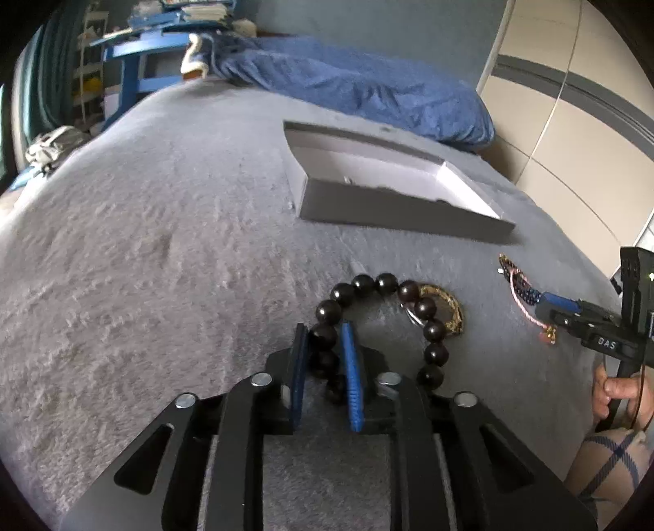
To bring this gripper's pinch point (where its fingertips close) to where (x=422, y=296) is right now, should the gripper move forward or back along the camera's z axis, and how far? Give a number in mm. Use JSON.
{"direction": "forward", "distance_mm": 33}

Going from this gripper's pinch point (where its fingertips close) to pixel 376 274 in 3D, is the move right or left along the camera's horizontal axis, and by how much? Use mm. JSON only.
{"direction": "right", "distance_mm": 34}

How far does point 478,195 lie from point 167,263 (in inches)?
15.84

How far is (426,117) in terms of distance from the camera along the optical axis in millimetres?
862

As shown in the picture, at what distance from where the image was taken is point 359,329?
133mm

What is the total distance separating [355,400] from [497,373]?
0.412 feet

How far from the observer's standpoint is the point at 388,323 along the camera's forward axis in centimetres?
14.2

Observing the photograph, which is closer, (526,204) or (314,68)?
(526,204)

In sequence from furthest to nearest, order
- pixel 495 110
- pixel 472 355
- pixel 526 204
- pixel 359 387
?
pixel 495 110, pixel 526 204, pixel 472 355, pixel 359 387

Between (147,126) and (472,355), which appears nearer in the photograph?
(472,355)

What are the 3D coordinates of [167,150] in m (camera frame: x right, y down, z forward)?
(-0.185, -0.138, 0.226)

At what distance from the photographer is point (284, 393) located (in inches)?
2.83

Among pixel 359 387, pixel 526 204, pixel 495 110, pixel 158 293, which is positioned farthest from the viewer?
pixel 495 110

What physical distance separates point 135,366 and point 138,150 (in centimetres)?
26.3

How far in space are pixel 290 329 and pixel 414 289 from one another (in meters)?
0.080

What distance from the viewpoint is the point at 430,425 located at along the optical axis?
0.054m

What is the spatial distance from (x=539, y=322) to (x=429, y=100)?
106.4cm

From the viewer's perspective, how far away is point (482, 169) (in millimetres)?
741

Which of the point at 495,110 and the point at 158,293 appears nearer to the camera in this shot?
the point at 158,293

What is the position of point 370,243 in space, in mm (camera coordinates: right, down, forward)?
(34, -20, 194)

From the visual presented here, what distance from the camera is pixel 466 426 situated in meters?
0.051

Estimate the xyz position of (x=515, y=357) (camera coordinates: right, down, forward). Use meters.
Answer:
(0.144, 0.067, 0.144)

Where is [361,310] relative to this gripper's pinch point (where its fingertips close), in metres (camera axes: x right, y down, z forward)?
(0.020, -0.011, 0.013)

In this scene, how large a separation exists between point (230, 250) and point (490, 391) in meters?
0.188

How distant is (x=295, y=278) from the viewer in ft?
0.488

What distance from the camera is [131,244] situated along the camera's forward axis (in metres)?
0.127

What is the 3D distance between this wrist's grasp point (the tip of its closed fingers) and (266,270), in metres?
0.052
